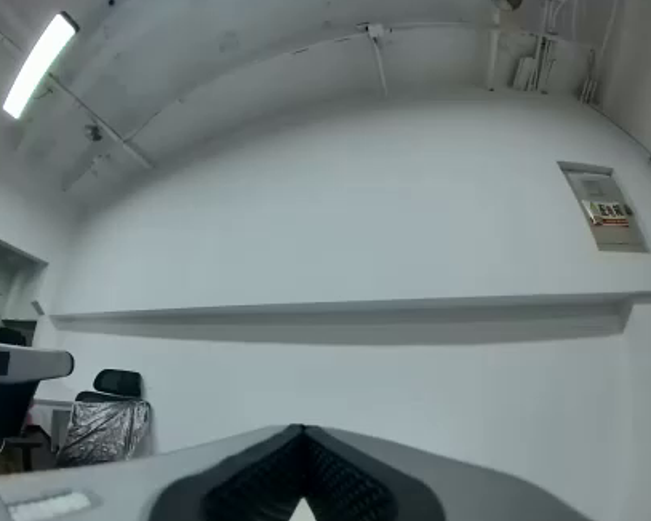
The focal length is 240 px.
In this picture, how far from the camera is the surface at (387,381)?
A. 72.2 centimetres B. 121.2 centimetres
A
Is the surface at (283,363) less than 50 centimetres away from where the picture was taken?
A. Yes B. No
B
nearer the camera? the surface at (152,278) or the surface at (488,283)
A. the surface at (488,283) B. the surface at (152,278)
A
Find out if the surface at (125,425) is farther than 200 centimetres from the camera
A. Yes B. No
B
